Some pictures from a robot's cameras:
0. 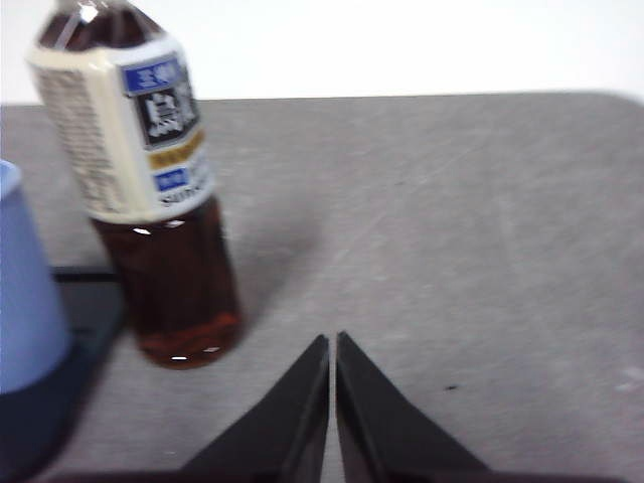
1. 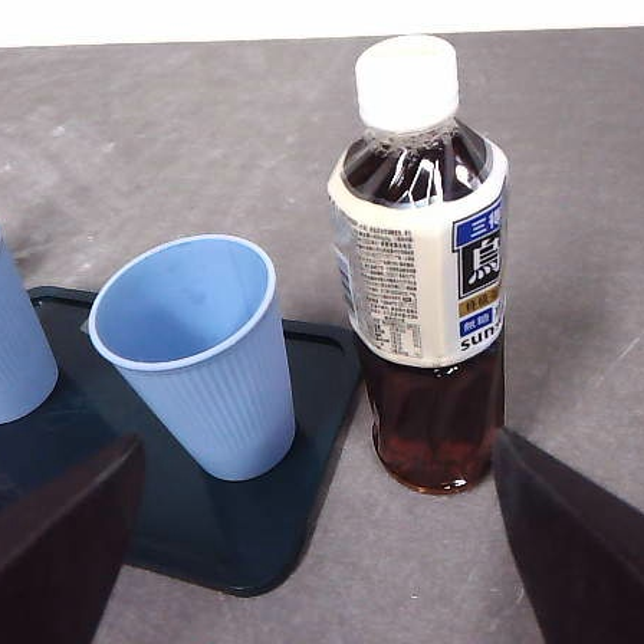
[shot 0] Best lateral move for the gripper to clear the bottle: right.
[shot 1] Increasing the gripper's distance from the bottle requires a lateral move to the left.
